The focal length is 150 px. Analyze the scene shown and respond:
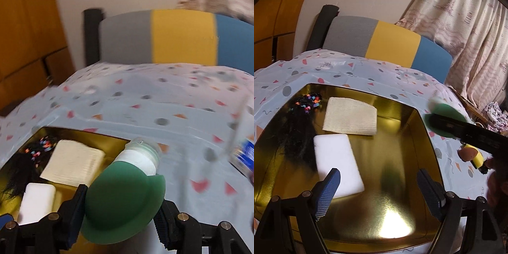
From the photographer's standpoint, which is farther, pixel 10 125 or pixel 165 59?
pixel 165 59

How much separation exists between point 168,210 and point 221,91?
560 millimetres

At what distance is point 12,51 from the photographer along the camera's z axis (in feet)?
2.44

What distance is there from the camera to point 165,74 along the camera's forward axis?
610 mm

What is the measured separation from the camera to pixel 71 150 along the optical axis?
10.51 inches

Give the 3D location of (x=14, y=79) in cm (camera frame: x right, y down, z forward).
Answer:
(-79.3, -37.6, 82.4)

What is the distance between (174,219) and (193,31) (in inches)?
36.64

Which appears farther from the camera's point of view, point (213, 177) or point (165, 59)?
point (165, 59)

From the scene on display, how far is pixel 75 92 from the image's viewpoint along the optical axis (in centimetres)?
55.6

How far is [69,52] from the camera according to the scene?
1323 mm

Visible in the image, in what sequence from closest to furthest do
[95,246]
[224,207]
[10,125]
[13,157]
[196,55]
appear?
1. [95,246]
2. [224,207]
3. [13,157]
4. [10,125]
5. [196,55]

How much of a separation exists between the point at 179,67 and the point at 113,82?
16.69 inches

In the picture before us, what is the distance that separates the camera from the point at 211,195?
198 millimetres

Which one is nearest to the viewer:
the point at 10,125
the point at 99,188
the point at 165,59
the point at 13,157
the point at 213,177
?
the point at 99,188

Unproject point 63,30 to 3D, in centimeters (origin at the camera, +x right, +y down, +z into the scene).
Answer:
(-59.2, -98.5, 117.2)

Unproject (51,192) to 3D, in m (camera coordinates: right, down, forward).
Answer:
(-0.123, 0.103, 0.204)

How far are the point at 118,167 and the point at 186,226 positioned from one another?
6.1 centimetres

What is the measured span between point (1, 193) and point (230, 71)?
3.052 feet

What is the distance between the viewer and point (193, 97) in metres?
0.49

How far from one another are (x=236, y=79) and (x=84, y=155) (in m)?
0.65

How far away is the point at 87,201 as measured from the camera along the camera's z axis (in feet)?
0.30

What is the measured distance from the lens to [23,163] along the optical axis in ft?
0.80

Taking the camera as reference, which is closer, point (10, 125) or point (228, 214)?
point (228, 214)
